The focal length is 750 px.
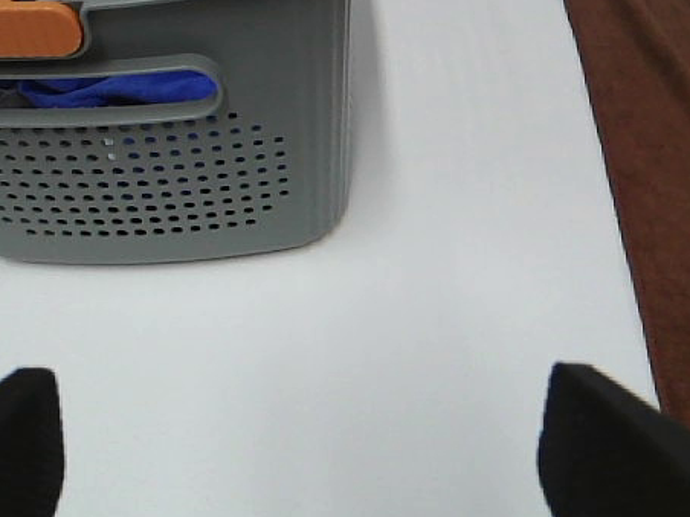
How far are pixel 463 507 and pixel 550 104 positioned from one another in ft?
0.963

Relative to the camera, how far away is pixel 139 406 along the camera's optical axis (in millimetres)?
395

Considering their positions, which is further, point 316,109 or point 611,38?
point 611,38

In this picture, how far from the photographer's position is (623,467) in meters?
0.099

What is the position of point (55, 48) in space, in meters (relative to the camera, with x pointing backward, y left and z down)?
(-0.296, 0.117, -0.085)

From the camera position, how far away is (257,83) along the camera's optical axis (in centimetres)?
33.8

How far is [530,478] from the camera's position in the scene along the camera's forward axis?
0.370 m

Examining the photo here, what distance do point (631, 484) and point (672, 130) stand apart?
466mm

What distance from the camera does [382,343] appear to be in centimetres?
41.6

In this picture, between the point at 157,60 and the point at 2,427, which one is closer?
the point at 2,427

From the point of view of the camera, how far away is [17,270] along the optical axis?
1.480ft

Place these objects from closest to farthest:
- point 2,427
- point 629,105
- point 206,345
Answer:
point 2,427, point 206,345, point 629,105

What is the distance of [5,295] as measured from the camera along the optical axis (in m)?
0.440

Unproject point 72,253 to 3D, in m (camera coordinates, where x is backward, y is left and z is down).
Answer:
(-0.436, 0.160, -0.003)

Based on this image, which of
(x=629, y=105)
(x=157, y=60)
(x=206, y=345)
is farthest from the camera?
(x=629, y=105)

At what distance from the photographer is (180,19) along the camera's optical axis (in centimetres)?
30.0

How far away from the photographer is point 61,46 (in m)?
0.295

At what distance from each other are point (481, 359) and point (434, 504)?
0.083 metres

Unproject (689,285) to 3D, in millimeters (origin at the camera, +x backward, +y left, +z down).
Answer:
(-435, -190, 15)

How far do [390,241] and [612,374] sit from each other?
142mm

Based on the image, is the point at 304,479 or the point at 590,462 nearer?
the point at 590,462

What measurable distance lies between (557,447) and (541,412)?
284mm

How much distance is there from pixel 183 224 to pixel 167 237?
0.016m
